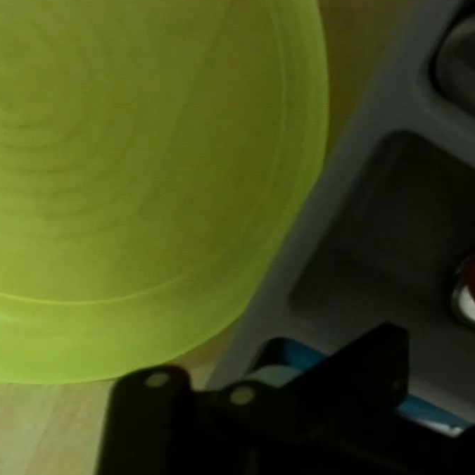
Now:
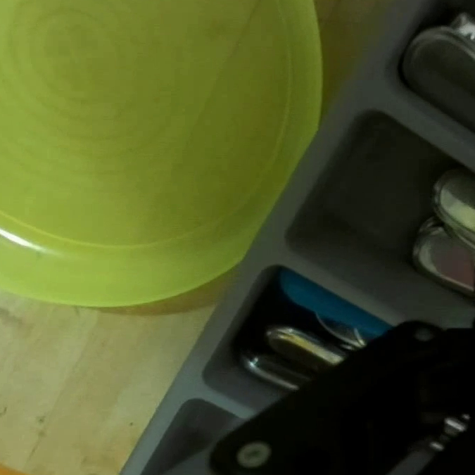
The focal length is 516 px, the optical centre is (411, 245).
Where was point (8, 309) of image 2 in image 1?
out of view
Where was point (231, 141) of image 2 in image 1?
[214, 168]
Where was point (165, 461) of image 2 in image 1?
out of view
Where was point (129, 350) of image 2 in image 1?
[104, 421]
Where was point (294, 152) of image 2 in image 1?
[294, 180]
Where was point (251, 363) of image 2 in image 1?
hidden
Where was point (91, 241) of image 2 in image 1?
[46, 298]
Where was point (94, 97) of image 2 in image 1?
[34, 120]
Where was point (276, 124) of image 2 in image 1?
[270, 145]
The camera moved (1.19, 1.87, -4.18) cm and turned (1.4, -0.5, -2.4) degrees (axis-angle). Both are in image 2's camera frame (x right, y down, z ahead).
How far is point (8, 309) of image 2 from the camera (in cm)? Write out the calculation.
Same point in image 1: out of view, so can't triangulate
Depth ≈ 23.1 cm
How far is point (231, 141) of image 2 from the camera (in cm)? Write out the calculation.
Same point in image 1: (214, 168)
Lens distortion: small
Without the rotation = (214, 168) rotated by (-1.4, 0.5, 2.4) degrees = (223, 173)
Parallax in y = 173 - 141 = 32 px
Pixels from centre = 173 - 245 = -72 px
Depth = (focal length · move down - pixels from centre · move ahead) / parallax = (516 · 1.87 - (-72) · (-4.18)) / 32 = (964.92 - 300.96) / 32 = 663.96 / 32 = 20.7 cm
